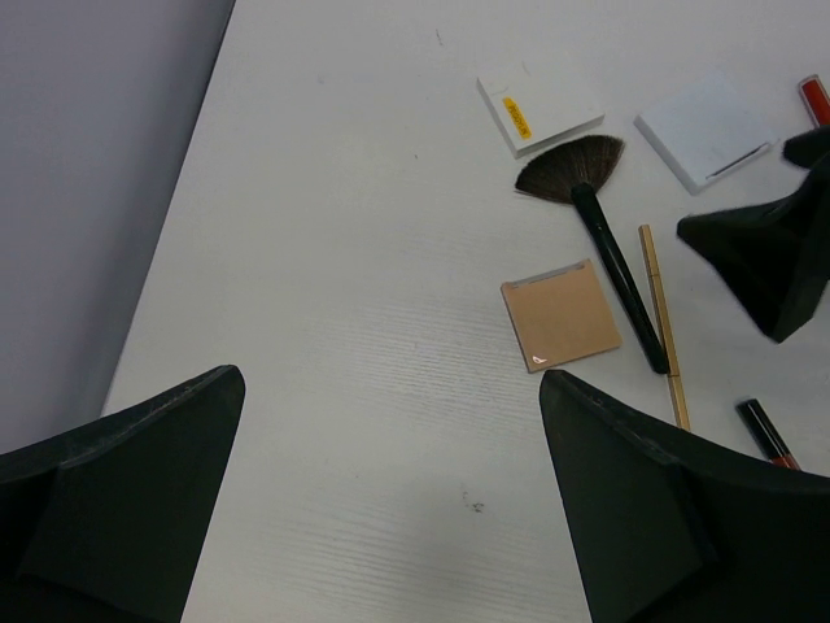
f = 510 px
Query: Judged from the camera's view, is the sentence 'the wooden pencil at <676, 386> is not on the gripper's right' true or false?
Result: false
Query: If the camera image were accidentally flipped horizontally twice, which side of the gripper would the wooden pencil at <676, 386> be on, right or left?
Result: right
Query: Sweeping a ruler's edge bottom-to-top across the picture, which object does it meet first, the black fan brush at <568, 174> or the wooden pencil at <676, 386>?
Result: the wooden pencil
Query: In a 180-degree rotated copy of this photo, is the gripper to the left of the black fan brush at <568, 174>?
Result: no
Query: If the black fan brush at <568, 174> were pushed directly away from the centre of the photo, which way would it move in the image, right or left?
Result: right
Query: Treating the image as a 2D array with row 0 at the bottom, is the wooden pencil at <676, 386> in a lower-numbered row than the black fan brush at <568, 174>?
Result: yes
